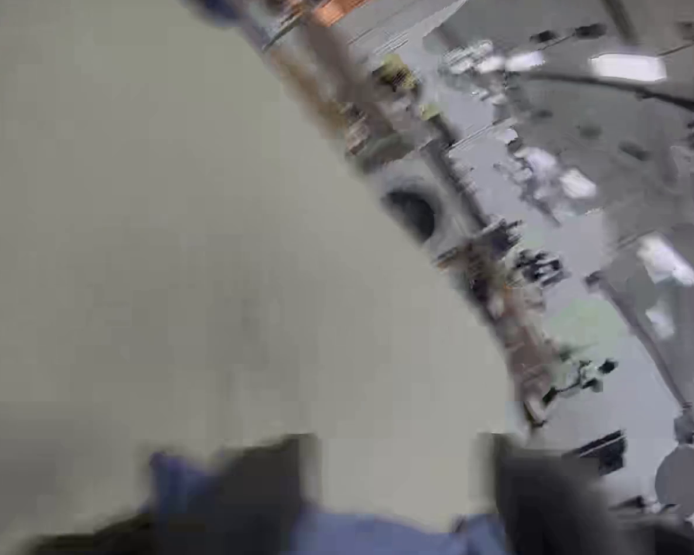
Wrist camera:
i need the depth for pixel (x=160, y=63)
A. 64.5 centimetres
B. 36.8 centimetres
B. 36.8 centimetres
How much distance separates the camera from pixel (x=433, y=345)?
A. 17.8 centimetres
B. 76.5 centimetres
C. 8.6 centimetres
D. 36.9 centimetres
B. 76.5 centimetres
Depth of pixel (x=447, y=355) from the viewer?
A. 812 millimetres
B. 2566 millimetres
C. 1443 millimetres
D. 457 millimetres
A. 812 millimetres
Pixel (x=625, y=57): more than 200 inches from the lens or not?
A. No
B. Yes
A. No
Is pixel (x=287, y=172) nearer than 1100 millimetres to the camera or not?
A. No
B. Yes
B. Yes
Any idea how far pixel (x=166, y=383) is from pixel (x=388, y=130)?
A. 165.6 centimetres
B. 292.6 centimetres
A. 165.6 centimetres
